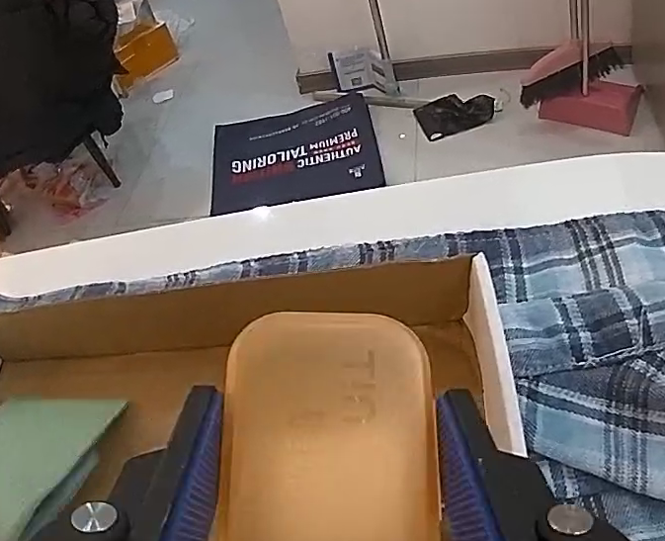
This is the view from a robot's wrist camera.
Using depth, how far is the point at 73,230 from the point at 167,162?
a: 328 millimeters
b: 632 millimeters
a
Using depth, how far is the point at 168,340 from the point at 618,99?
a: 643 millimeters
b: 1364 millimeters
b
Using depth, how far is the point at 468,447 from the point at 85,340?
a: 139 millimeters
b: 435 millimeters
c: 203 millimeters
d: 297 millimeters
c
How much larger is the depth of the point at 73,230 than that of the point at 85,340?
a: 845 millimeters
b: 1306 millimeters
c: 547 millimeters
b
Distance of the point at 468,447 from the lens?
a: 21 millimeters
b: 45 millimeters
c: 211 millimeters
d: 97 millimeters
d
What's the distance from my viewpoint to the point at 618,99?
a: 1300 millimeters
b: 643 millimeters
a
